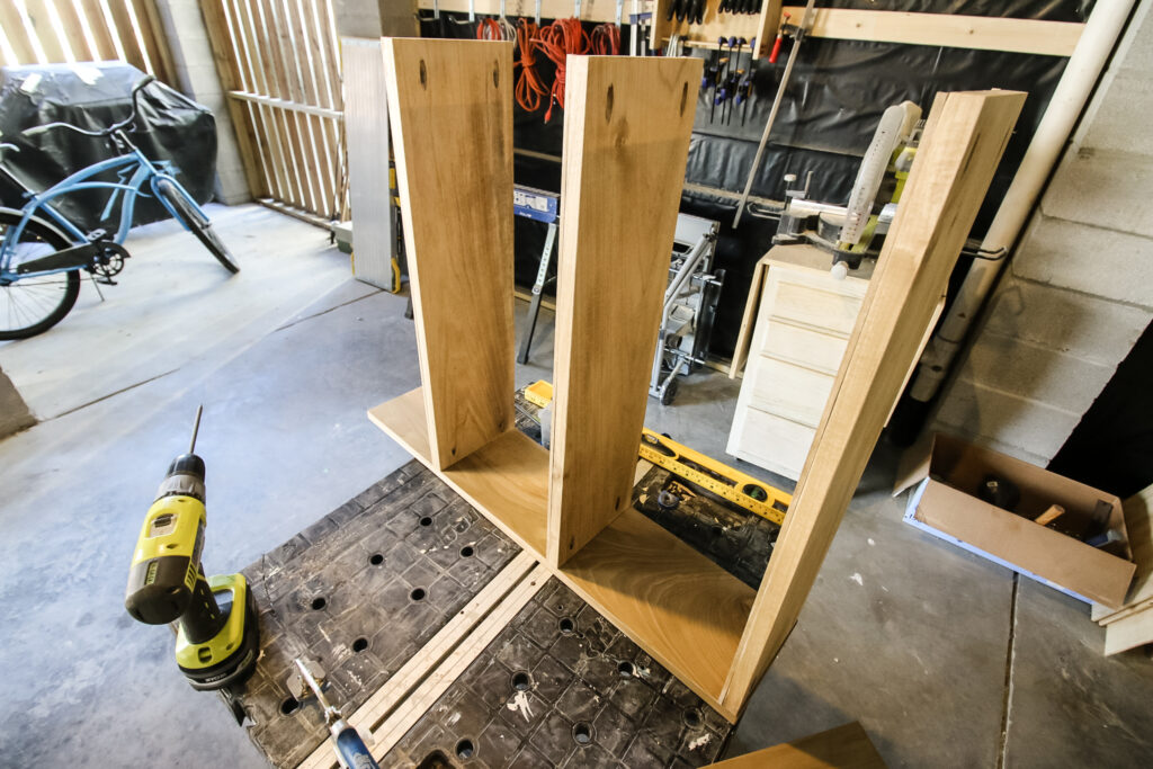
**Report the depth value at the concrete block at 1035,373. In cm, please.**
From where the picture was taken, the concrete block at 1035,373 is about 135.9 centimeters away.

**How much further from the camera does the spot at 98,641 appear to be than the spot at 473,72? In cm, please.**
The offset in depth of the spot at 98,641 relative to the spot at 473,72 is 31.4 centimeters.

**how far between the orange extension cord at 560,52 and the cordless drill at 187,584
In cm, please.**
A string stretched from the orange extension cord at 560,52 to the cordless drill at 187,584 would measure 164.6 centimeters.

**How far from the camera would you say the cordless drill is? In cm, please.**
Measured from the camera, the cordless drill is 73.1 centimeters away.

**Judging by depth only, is the orange extension cord at 560,52 nearer to the viewer than the spot at 1073,166?**
nope

**Is it more than 60 centimeters from the camera to the spot at 797,329?**
yep

